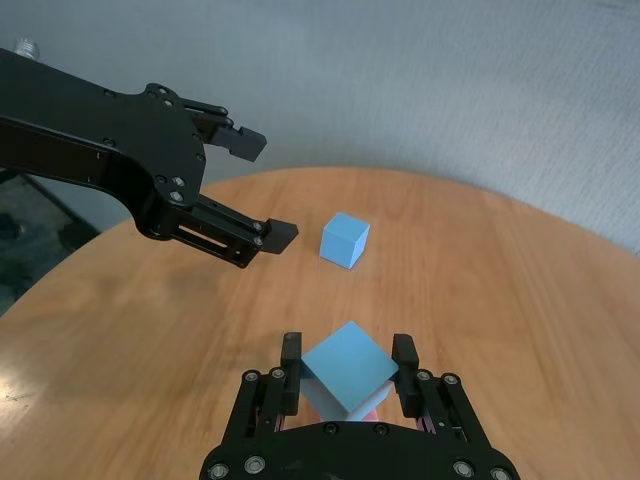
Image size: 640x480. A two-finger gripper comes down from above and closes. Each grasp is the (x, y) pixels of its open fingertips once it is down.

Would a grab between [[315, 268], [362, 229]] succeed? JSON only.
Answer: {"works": true}

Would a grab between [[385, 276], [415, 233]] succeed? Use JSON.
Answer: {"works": false, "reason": "misses"}

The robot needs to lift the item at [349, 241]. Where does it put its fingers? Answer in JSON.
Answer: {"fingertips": [[315, 236], [370, 260]]}

